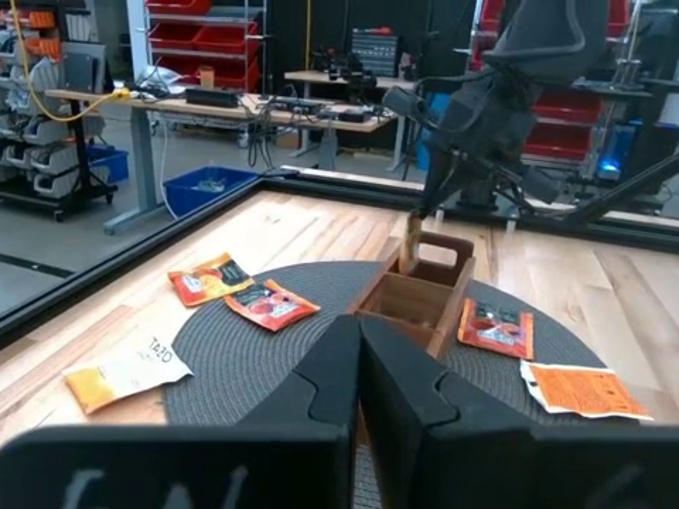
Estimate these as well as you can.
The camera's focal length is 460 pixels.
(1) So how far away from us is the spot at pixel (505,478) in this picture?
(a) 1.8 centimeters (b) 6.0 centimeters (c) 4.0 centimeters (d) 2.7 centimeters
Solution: (c)
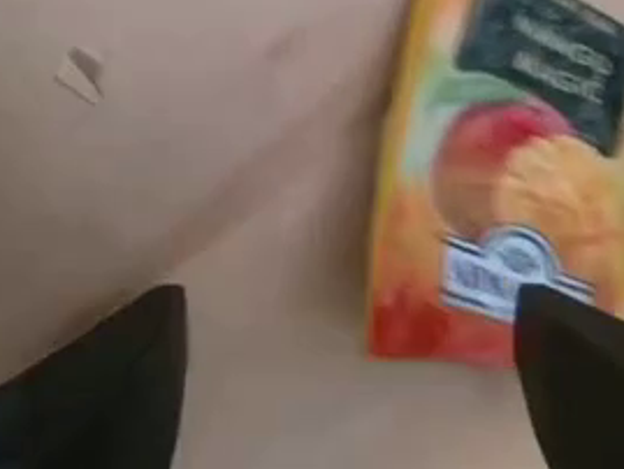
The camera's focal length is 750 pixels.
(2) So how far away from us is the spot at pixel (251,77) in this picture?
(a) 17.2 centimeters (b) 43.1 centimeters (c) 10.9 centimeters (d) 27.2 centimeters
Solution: (c)
